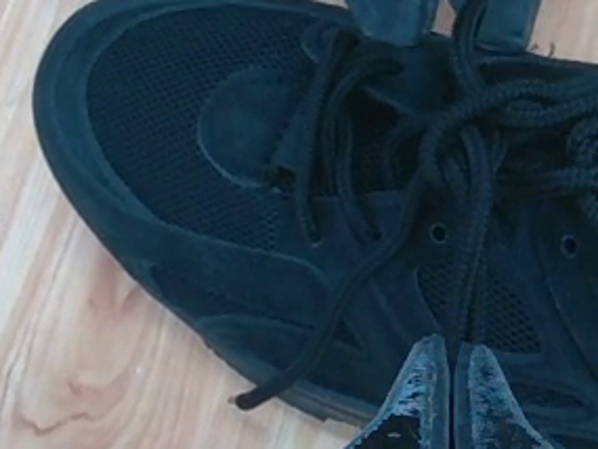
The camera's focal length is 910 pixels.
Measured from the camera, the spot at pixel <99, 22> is 9.4 in away.
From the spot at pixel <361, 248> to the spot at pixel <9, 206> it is 6.0 in.
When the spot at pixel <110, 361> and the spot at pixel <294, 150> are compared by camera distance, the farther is the spot at pixel <110, 361>.
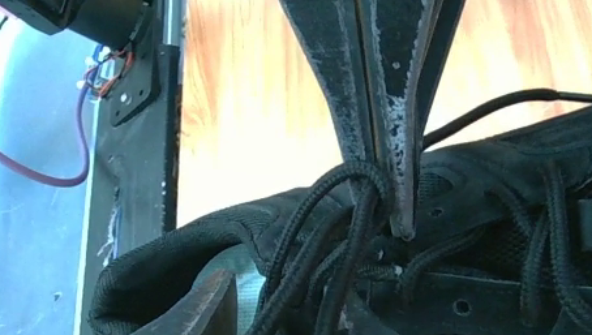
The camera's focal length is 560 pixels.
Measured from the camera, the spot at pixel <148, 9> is 20.8 in away.
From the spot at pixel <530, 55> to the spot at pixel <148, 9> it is 15.0 in.
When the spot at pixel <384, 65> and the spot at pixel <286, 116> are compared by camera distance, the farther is the spot at pixel <286, 116>.
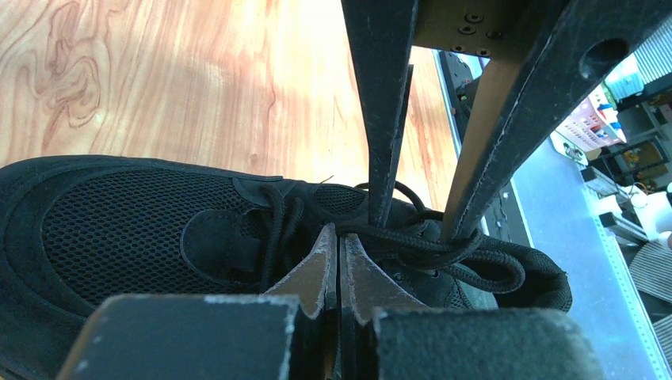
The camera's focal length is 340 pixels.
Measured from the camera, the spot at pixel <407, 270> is 5.6 in away.
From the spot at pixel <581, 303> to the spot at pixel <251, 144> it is 20.4 in.
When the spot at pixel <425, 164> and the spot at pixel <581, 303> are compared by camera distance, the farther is the spot at pixel <581, 303>.
